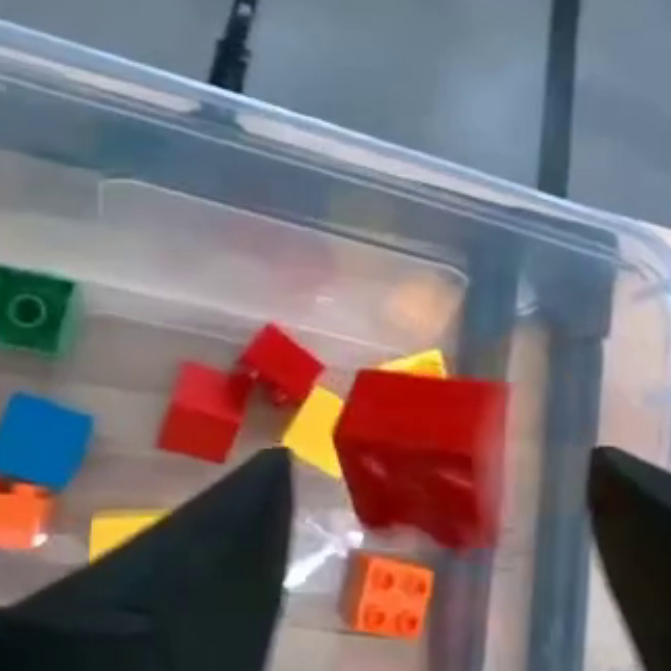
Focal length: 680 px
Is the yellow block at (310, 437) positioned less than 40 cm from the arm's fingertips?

Yes.

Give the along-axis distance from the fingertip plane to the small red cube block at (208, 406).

16.9 cm.

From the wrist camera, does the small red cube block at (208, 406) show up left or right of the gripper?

Left.

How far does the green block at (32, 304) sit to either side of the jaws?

Left by 15.5 cm.

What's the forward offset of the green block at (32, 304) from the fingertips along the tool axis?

16.8 cm.

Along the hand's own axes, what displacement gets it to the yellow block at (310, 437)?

Left by 4.3 cm; down by 7.8 cm; forward by 16.6 cm.

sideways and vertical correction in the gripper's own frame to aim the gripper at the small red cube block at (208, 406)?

Left by 8.7 cm; down by 6.5 cm.

